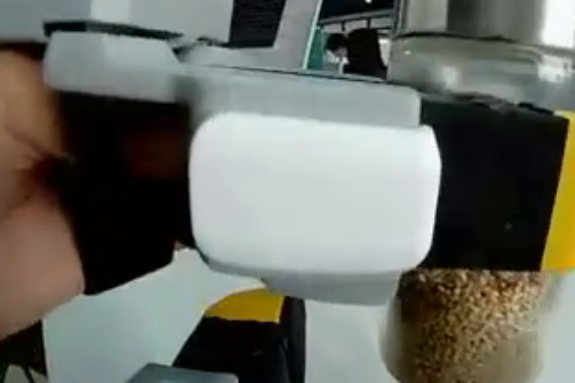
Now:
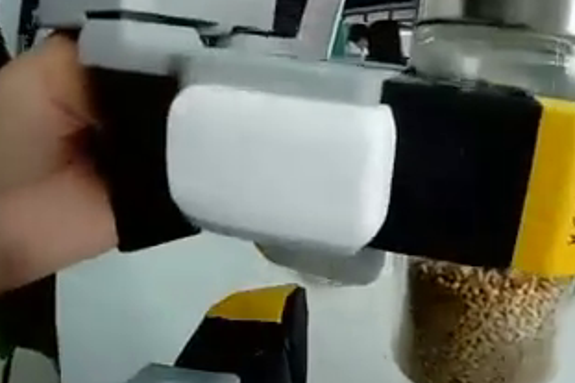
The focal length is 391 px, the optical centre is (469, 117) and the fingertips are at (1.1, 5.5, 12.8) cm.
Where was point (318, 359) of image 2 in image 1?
[316, 361]
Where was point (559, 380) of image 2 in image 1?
[545, 376]
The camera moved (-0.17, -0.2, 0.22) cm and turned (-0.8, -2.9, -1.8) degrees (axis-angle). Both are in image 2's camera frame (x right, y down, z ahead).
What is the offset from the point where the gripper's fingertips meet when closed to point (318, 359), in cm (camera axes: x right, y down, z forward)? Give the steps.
Same point in image 1: (316, 361)
Lens distortion: too large to triangulate
Depth ~ 15.0 cm
Right of the camera ~ -7.2 cm
Down from the camera ~ 11.6 cm
Offset = (right, down, depth) - fingertips = (-7.2, 11.6, 15.0) - (1.1, 5.5, 12.8) = (-8.3, 6.1, 2.2) cm
Between the fingers? no
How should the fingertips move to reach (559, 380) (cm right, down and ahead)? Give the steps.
Same point in image 1: (545, 376)
Lens distortion: too large to triangulate
Depth ~ 15.2 cm
Right of the camera ~ 4.3 cm
Down from the camera ~ 12.5 cm
Offset = (right, down, depth) - fingertips = (4.3, 12.5, 15.2) - (1.1, 5.5, 12.8) = (3.2, 7.0, 2.4) cm
Between the fingers? no
